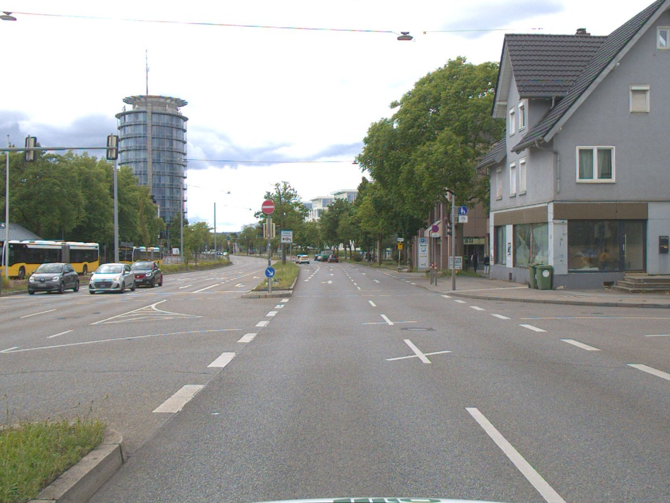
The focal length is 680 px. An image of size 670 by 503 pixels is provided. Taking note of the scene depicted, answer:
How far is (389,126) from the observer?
47.0 m

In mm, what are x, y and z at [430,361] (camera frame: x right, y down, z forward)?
(1435, 1568, 10095)

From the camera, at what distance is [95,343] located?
1299 cm

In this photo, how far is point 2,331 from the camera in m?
16.0

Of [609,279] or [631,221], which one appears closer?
[609,279]

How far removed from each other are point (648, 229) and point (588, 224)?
627 cm

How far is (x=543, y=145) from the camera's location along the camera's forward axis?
98.4ft

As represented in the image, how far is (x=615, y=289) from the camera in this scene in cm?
2731

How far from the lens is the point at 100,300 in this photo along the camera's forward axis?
28.1 metres

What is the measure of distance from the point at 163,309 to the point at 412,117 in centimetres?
2804

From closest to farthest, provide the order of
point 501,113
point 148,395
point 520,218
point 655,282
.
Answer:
point 148,395 < point 655,282 < point 520,218 < point 501,113

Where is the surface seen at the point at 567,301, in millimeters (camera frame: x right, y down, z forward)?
(7846, 1590, 22620)

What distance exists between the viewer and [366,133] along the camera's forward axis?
49027 mm

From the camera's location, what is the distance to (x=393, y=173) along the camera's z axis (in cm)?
4696

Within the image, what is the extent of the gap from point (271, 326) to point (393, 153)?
3163cm

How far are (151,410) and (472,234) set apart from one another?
2151 inches

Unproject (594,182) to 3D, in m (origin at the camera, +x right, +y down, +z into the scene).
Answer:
(10.92, -2.77, 28.11)

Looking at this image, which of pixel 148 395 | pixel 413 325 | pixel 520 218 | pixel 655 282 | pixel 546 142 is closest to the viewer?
pixel 148 395

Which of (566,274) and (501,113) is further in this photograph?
(501,113)

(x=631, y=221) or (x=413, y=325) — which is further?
(x=631, y=221)

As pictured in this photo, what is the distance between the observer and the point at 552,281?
28708 millimetres

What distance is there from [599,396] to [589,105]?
78.0ft

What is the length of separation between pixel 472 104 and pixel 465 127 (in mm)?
1480
